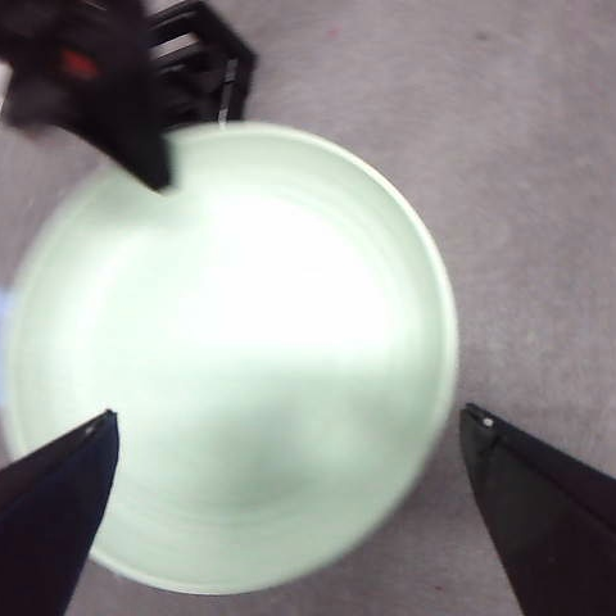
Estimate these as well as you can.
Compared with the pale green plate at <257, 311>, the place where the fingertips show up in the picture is lower.
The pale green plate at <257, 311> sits 13.9 centimetres from the gripper's fingertips.
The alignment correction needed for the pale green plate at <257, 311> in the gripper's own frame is 1.5 centimetres to the left and 2.3 centimetres down.
